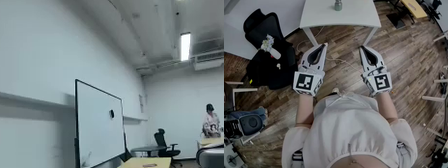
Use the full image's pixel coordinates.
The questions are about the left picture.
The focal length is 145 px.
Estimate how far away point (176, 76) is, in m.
5.108
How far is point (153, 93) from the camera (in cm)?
534.8
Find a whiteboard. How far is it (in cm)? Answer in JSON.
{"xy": [100, 125], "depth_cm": 171.8}
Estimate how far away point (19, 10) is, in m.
1.057
